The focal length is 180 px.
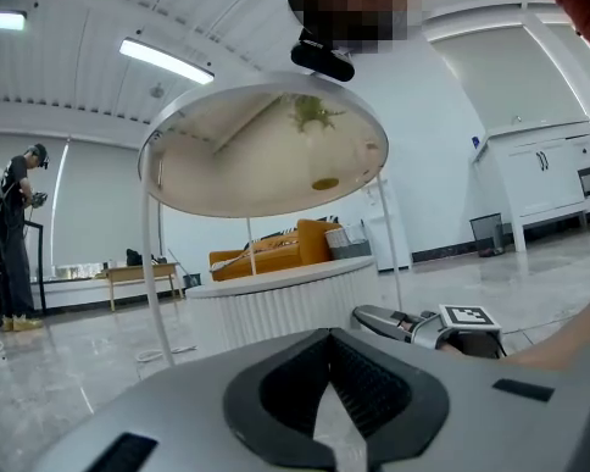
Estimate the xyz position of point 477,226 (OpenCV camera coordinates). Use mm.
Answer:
(1184, -68, 860)

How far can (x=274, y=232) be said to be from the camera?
2251mm

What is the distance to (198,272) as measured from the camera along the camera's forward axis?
2.449 metres

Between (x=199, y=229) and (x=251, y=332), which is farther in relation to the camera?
(x=199, y=229)

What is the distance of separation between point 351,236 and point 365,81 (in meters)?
1.778

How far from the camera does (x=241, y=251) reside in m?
2.313

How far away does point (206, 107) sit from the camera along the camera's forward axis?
0.190 meters

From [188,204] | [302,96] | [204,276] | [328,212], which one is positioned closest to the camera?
[302,96]

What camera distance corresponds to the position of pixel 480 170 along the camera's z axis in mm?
968

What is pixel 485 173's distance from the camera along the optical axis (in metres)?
0.909

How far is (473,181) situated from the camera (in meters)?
1.067

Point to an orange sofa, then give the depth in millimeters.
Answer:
(273, 251), 1512 millimeters

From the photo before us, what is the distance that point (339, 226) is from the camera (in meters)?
1.689

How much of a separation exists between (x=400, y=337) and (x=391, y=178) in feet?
5.374

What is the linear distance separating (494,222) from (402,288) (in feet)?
2.620

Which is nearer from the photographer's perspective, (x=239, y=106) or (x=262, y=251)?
(x=239, y=106)

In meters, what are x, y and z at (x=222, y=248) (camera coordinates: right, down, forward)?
(-1.104, 0.182, 2.783)

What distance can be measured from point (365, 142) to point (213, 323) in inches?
15.44
